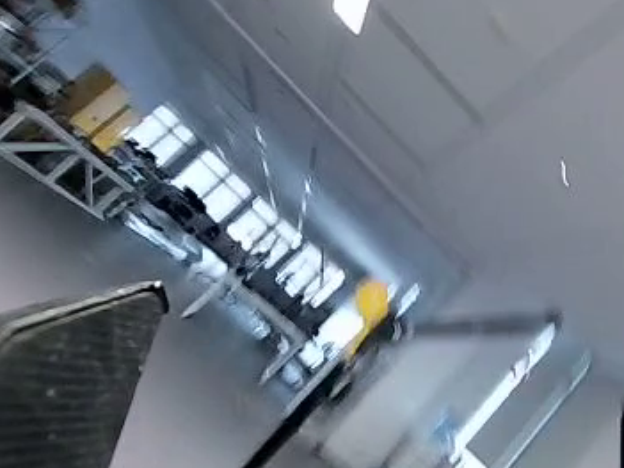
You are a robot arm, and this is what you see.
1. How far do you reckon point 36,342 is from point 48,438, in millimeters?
13
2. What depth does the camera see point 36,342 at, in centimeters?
7.4
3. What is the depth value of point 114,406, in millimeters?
89
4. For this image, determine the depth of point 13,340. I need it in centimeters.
7.1
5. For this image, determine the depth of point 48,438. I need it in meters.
0.076
